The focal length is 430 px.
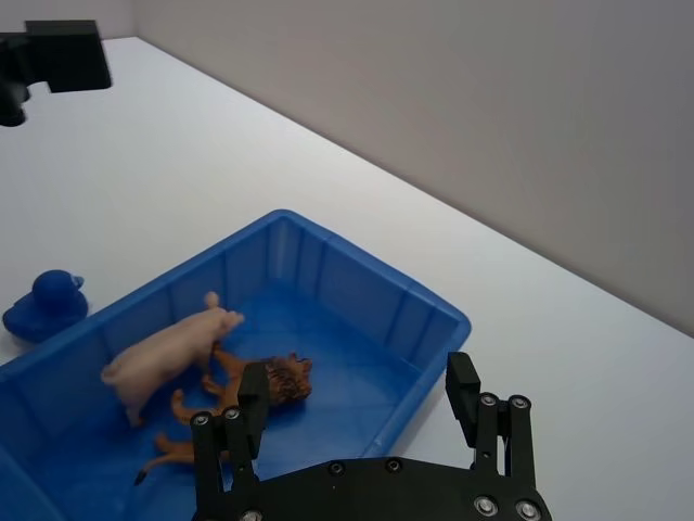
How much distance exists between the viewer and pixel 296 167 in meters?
0.545

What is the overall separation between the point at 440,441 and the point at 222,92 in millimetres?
598

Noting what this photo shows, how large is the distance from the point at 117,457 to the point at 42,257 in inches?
8.11

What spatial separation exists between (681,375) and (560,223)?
0.182 meters

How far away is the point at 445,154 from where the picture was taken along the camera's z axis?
0.522 metres

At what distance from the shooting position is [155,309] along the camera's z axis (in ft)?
0.894

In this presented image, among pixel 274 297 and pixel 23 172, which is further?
pixel 23 172

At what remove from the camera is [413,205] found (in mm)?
525

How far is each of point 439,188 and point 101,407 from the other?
43.5 cm

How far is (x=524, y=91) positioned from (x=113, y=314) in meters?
0.420

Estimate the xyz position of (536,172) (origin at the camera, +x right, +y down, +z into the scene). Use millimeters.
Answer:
(208, -96, 461)

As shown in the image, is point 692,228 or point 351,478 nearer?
point 351,478

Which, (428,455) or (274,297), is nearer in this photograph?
(428,455)

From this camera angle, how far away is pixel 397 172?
22.71 inches

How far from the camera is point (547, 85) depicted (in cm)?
41.6

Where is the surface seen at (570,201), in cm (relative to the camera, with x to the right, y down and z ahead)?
(24.1, -6.3, 45.2)

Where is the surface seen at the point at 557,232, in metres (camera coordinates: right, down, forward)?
(0.240, -0.032, 0.477)

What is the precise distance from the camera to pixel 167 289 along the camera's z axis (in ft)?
0.893

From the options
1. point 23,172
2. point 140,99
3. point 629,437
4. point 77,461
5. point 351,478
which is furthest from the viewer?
point 140,99

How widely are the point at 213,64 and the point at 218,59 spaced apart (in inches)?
0.82

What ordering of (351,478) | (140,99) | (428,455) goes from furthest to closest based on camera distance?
(140,99) → (428,455) → (351,478)

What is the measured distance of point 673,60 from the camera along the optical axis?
0.349m

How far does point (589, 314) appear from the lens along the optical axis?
1.411 ft
